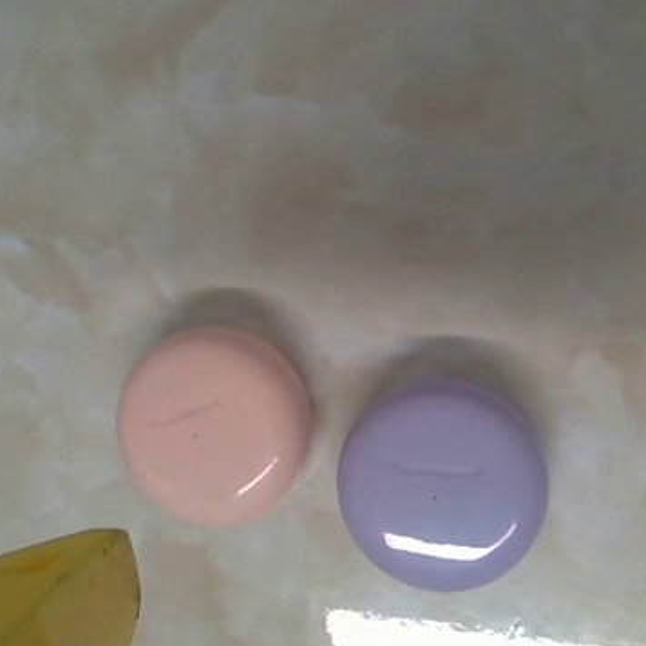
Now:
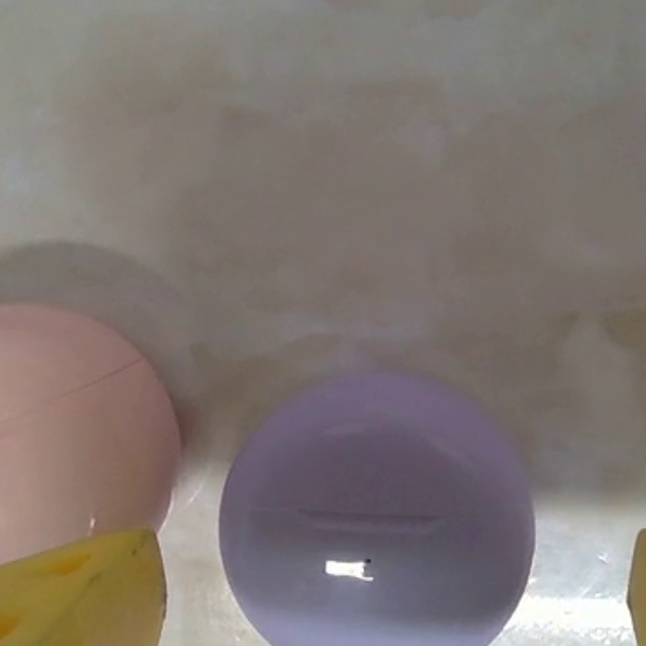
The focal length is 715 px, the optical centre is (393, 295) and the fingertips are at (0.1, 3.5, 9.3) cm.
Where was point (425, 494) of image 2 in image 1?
[473, 454]
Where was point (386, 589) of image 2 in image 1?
[447, 518]
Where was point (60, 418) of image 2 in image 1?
[242, 399]
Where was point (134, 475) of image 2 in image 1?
[285, 439]
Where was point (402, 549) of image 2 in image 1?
[458, 491]
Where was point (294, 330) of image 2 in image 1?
[389, 349]
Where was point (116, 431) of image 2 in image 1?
[276, 409]
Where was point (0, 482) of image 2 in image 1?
[203, 438]
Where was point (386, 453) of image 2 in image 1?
[449, 427]
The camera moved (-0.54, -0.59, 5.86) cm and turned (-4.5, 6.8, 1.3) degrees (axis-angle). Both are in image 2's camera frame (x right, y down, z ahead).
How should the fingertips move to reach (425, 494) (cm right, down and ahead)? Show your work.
Match in image 1: (473, 454)
Lens distortion: small
Without the rotation = (473, 454) rotated by (4.5, -6.8, -1.3) degrees = (390, 394)
Disparity in y = 394 - 494 = -100 px
Pixels from centre = 394 - 295 = 99 px
Depth = (focal length * move down - pixels from centre * move ahead) / disparity = (715 * (-0.59) - 99 * 5.86) / (-100) = (-421.85 - 580.14) / (-100) = -1001.99 / (-100) = 10.0 cm
Right of the camera = (x - centre x) * depth / focal length = (425 - 393) * 10.0 / 715 = 0.4 cm
Down from the camera = (y - centre y) * depth / focal length = (494 - 295) * 10.0 / 715 = 2.8 cm
Offset = (right, down, depth) - fingertips = (0.4, 2.8, 10.0) - (0.1, 3.5, 9.3) = (0.3, -0.7, 0.7) cm
Between the fingers? maybe
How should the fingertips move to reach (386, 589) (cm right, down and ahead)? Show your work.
Match in image 1: (447, 518)
Lens distortion: small
Without the rotation = (447, 518) rotated by (4.5, -6.8, -1.3) degrees = (366, 457)
Disparity in y = 457 - 589 = -132 px
Pixels from centre = 457 - 295 = 162 px
Depth = (focal length * move down - pixels from centre * move ahead) / disparity = (715 * (-0.59) - 162 * 5.86) / (-132) = (-421.85 - 949.32) / (-132) = -1371.17 / (-132) = 10.4 cm
Right of the camera = (x - centre x) * depth / focal length = (386 - 393) * 10.4 / 715 = -0.1 cm
Down from the camera = (y - centre y) * depth / focal length = (589 - 295) * 10.4 / 715 = 4.3 cm
Offset = (right, down, depth) - fingertips = (-0.1, 4.3, 10.4) - (0.1, 3.5, 9.3) = (-0.2, 0.8, 1.1) cm
Between the fingers? maybe
